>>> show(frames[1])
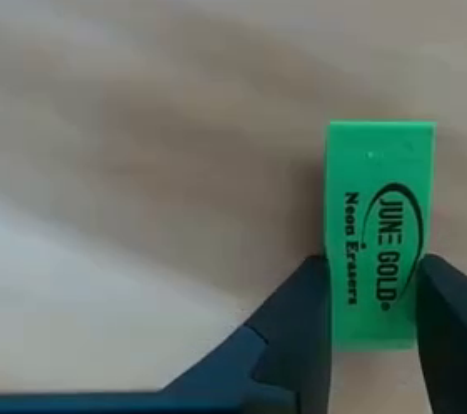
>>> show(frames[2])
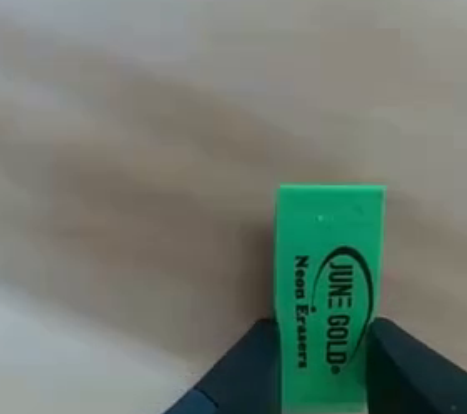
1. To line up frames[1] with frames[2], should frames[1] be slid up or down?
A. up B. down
B
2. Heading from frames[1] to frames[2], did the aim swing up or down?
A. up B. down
A
